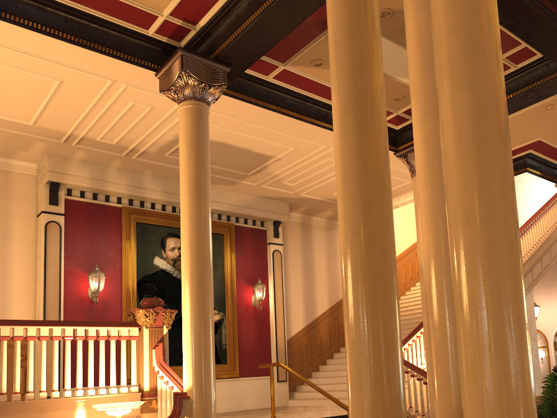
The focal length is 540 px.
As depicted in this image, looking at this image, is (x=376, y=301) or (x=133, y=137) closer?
(x=376, y=301)

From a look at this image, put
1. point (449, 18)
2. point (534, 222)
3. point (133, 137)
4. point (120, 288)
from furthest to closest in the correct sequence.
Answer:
1. point (534, 222)
2. point (120, 288)
3. point (133, 137)
4. point (449, 18)

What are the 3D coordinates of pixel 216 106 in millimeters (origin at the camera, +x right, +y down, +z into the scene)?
(-953, -1514, 8741)

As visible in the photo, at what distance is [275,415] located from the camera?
27.4 feet

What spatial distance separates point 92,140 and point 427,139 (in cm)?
714

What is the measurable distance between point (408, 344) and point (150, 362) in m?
5.09

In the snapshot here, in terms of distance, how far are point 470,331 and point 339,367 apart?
34.8ft

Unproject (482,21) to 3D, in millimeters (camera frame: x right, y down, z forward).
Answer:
(1028, -942, 2884)

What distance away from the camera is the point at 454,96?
111 inches

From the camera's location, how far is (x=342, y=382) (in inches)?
460

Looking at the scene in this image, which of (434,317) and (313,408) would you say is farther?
(313,408)

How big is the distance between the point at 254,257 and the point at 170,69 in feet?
21.2

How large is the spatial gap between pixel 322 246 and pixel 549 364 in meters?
9.40

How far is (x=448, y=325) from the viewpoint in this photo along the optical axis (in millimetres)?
3559

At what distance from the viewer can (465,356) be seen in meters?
2.48

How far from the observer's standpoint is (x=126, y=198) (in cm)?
1121

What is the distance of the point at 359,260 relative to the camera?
3.21 m

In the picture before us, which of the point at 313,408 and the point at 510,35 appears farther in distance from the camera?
the point at 313,408

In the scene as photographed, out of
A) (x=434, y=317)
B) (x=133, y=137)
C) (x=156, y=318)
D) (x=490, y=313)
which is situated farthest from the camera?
(x=133, y=137)

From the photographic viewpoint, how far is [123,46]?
22.4 feet

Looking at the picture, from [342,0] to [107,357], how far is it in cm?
831

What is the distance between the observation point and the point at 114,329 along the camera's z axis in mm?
6689

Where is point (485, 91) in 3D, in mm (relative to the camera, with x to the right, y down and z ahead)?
(1026, -580, 2763)
